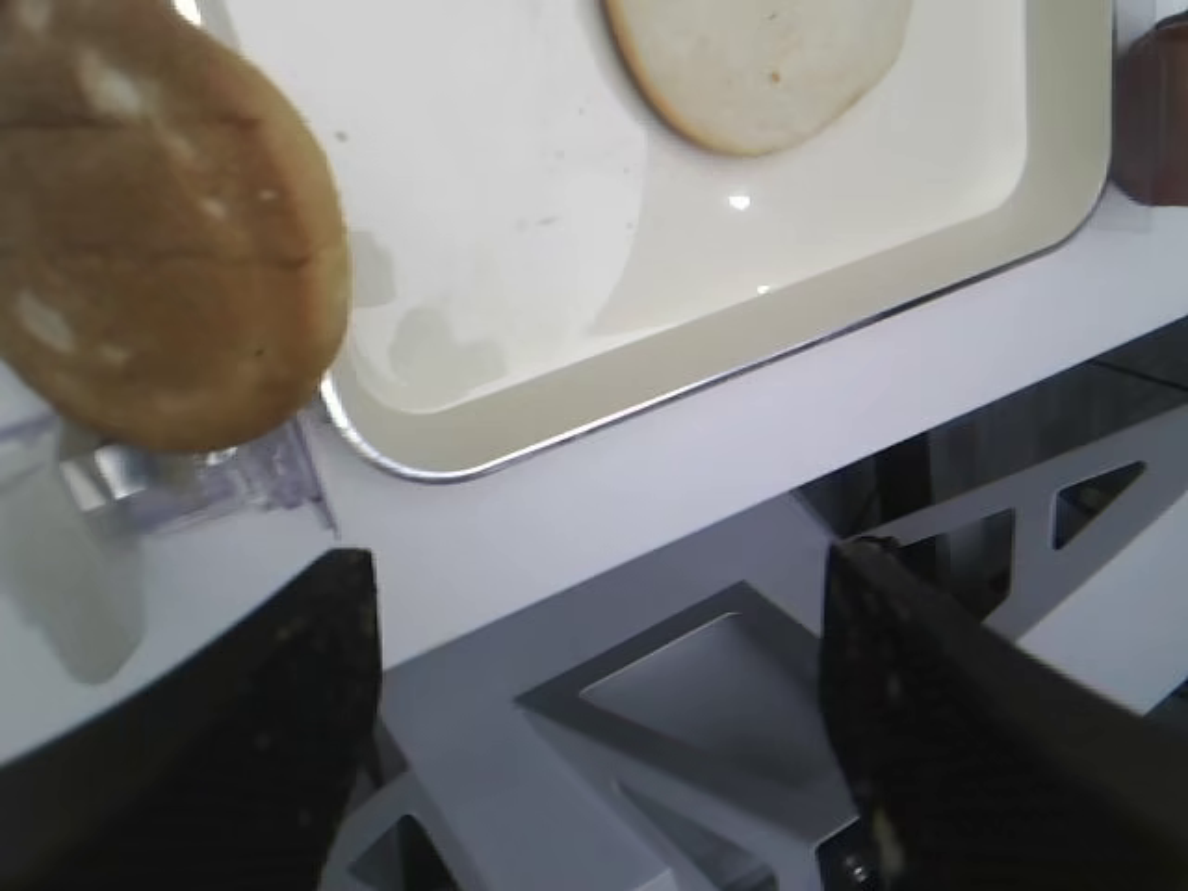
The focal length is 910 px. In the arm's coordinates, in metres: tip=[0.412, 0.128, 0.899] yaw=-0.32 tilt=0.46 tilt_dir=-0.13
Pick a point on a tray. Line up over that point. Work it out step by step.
Tray: pixel (567, 268)
Where the gripper would land: (372, 385)
Offset right in the picture ≈ 0.054 m
Offset up in the picture ≈ 0.026 m
Picture right, in the arm's axes = (cos(yaw), sin(yaw)) = (cos(-0.32), sin(-0.32)) = (0.949, -0.315)
Picture up, in the arm's axes = (-sin(yaw), cos(yaw)) = (0.315, 0.949)
Move = offset right * picture right + offset up * picture up = 0.054 * (0.949, -0.315) + 0.026 * (0.315, 0.949) = (0.059, 0.008) m
Target = tip + move = (0.412, 0.128) + (0.059, 0.008) = (0.471, 0.136) m
Distance to move = sqrt(0.059^2 + 0.008^2) = 0.060 m
Lined up to begin with (within 0.02 m)? 0.060 >= 0.02, so no
